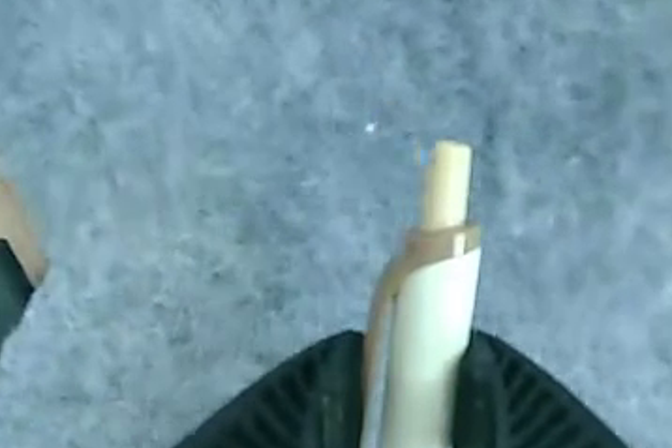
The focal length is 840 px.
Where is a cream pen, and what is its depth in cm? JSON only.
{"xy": [427, 310], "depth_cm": 11.9}
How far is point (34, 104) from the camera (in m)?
0.140
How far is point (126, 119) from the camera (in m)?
0.141
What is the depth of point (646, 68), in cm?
13.9
